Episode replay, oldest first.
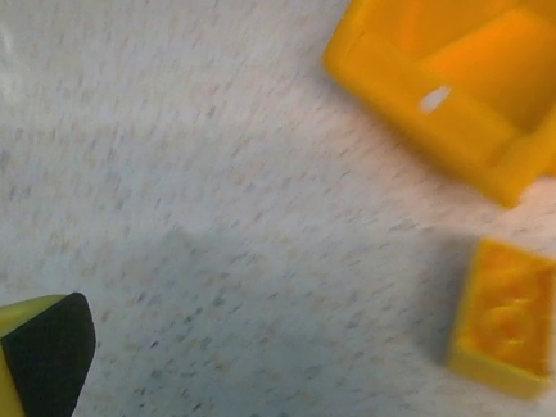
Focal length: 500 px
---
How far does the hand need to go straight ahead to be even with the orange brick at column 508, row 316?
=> around 0.060 m
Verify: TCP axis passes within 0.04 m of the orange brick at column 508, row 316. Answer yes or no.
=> no
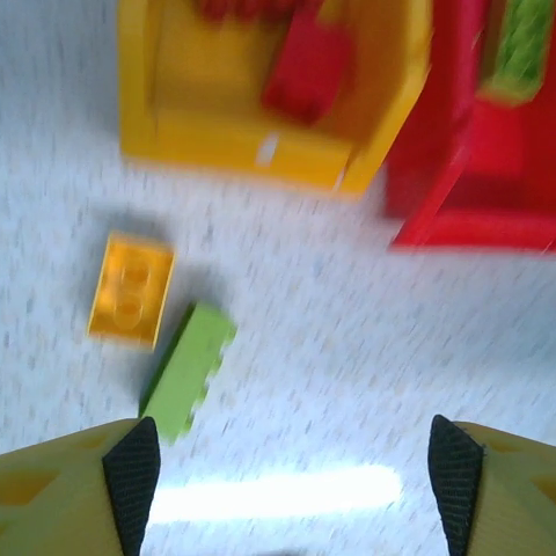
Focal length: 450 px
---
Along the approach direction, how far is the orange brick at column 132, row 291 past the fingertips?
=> around 0.116 m
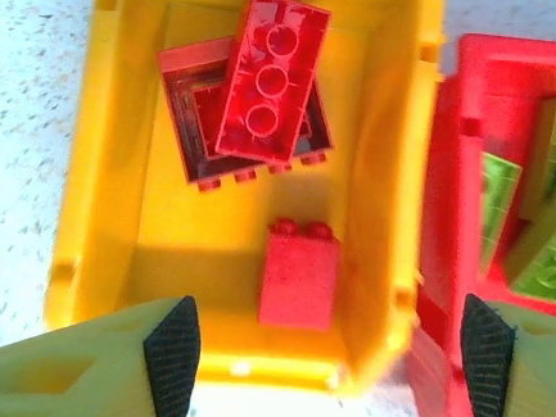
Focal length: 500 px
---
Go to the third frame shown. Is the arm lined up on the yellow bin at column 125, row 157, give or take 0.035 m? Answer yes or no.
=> no
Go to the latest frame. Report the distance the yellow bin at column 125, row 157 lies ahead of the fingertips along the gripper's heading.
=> around 0.098 m
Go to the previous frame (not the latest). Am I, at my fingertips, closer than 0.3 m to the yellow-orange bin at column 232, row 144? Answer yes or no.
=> yes
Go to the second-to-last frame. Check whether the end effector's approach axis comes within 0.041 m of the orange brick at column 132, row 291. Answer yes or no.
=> no
